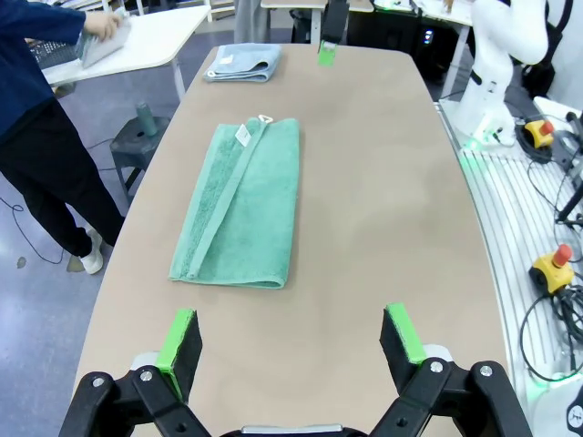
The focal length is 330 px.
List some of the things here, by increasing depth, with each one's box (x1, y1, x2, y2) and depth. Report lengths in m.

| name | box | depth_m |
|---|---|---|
| green towel | [169, 116, 299, 289] | 0.500 |
| blue folded cloth | [204, 43, 281, 82] | 0.779 |
| gray stool | [110, 117, 170, 203] | 1.326 |
| black computer tower | [347, 9, 457, 82] | 1.941 |

